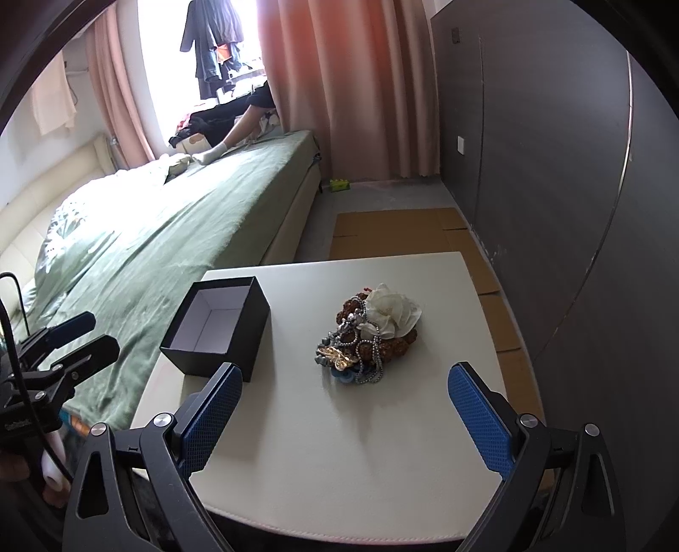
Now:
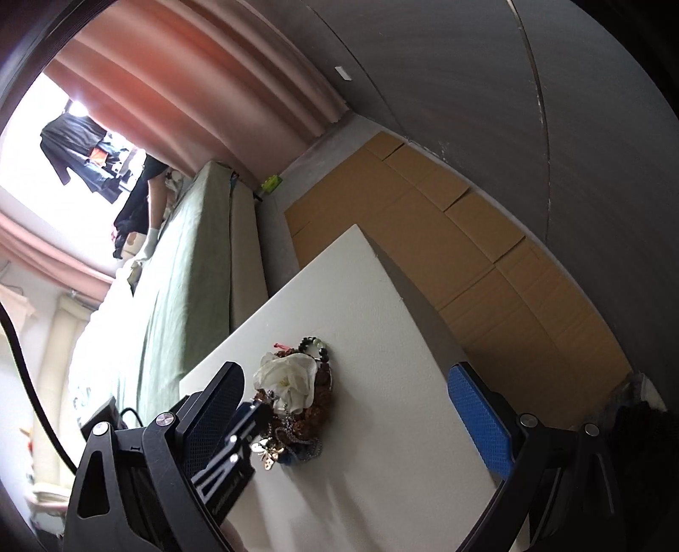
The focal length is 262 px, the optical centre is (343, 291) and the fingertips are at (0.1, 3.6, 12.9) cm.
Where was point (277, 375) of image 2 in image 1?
[384, 302]
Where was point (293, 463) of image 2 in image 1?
[350, 380]
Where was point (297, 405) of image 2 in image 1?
[390, 331]
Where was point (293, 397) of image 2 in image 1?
[389, 324]
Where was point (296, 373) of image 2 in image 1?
[403, 308]
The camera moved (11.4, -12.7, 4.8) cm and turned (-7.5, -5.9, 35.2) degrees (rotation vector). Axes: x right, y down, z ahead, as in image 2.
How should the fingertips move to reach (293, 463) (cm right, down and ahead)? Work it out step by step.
Match in image 1: (350, 380)
Lens distortion: too large to triangulate
Estimated depth ≈ 19.8 cm
Right of the camera ≈ -4.5 cm
Down from the camera ≈ 15.6 cm
Offset = (right, down, depth) - fingertips = (-4.5, 15.6, 19.8) - (0.1, 3.6, 12.9) = (-4.6, 12.0, 6.9) cm
Between the fingers? no
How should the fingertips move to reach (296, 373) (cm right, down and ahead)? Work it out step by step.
Match in image 1: (403, 308)
Lens distortion: small
Corrected for the turn = (403, 308) rotated by (7.5, 5.9, -35.2) degrees = (420, 228)
Disparity in y = 228 - 373 = -145 px
Pixels from centre = 228 - 291 = -63 px
Depth = (focal length × move down - pixels from centre × move ahead) / disparity = (262 × (-12.7) - (-63) × 4.8) / (-145) = (-3327.4 - (-302.4)) / (-145) = -3025 / (-145) = 20.9 cm
Right of the camera ≈ -3.9 cm
Down from the camera ≈ 6.8 cm
Offset = (right, down, depth) - fingertips = (-3.9, 6.8, 20.9) - (0.1, 3.6, 12.9) = (-4.0, 3.2, 8.0) cm
Between the fingers? no
